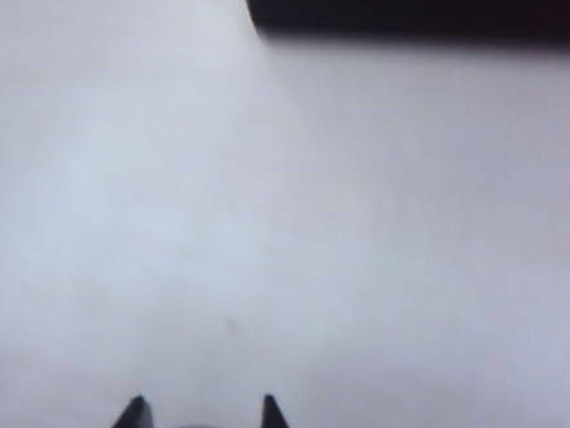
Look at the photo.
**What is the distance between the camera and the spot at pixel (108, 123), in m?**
It's roughly 0.172 meters from the lens.

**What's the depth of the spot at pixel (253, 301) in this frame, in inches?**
It's 5.3 inches away.

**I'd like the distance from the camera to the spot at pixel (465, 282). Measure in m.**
Roughly 0.125 meters.

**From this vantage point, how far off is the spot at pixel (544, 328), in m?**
0.118 meters.

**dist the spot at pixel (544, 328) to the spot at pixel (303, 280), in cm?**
My estimate is 4.9 centimeters.

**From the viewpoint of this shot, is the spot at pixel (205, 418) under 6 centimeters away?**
No.

